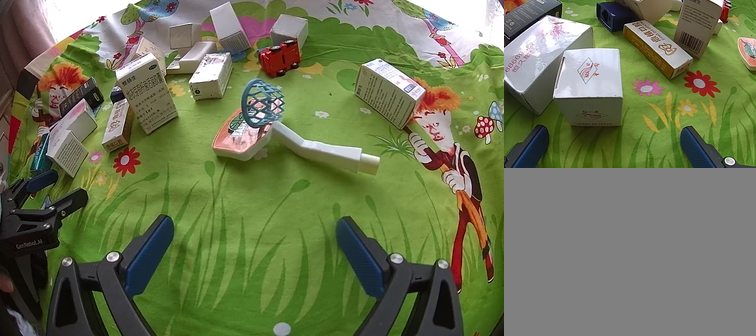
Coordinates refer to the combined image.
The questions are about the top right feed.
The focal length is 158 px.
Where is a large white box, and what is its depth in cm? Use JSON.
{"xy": [538, 57], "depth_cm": 11.5}
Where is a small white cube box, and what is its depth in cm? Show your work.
Location: (591, 83)
Endpoints: (554, 87), (621, 87)
Span in pixels = 621 - 554 = 67 px
Physical span ≈ 3.9 cm
Distance = focal length × physical span / span in pixels = 158 × 3.9 / 67 = 9.2 cm
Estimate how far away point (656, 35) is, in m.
0.16
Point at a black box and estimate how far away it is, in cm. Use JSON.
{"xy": [527, 16], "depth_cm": 14.8}
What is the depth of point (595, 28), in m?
0.20
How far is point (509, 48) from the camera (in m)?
0.12
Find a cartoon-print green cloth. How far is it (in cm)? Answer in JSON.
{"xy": [655, 146], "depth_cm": 10.6}
